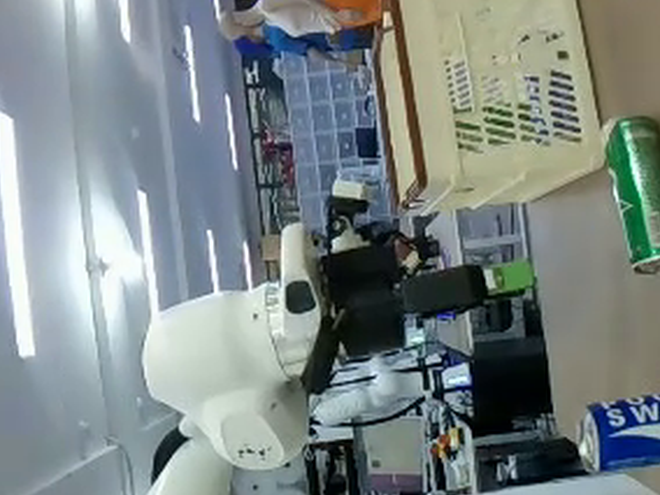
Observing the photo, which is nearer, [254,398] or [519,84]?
[254,398]

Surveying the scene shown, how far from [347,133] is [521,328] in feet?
8.470

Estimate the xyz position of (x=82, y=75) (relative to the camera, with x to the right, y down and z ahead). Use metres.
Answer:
(-1.379, -0.995, 4.565)

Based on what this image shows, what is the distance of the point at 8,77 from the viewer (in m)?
3.712

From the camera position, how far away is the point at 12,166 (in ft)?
11.986

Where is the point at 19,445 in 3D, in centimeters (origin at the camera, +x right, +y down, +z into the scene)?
(-129.1, 78.8, 326.0)

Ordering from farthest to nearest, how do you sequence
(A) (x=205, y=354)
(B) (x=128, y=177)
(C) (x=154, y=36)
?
(C) (x=154, y=36) > (B) (x=128, y=177) > (A) (x=205, y=354)

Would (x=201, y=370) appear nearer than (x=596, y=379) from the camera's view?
Yes

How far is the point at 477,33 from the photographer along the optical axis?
844mm

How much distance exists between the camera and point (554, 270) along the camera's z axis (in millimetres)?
1107

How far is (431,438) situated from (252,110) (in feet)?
10.006

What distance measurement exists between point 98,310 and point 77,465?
923mm

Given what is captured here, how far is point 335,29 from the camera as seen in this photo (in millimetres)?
4568

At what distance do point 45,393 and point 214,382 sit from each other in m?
3.184

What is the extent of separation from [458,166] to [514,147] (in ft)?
0.200

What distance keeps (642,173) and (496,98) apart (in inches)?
8.80

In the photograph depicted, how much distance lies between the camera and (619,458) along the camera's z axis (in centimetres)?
54.6

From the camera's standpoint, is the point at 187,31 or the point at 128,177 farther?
the point at 187,31

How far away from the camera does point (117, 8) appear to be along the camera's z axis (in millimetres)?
4998

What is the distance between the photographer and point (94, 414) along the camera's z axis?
410.9 centimetres

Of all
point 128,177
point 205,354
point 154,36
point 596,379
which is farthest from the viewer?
point 154,36

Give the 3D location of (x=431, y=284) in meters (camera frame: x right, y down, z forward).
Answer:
(0.082, 0.029, 0.682)

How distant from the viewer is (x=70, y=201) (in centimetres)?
429.9
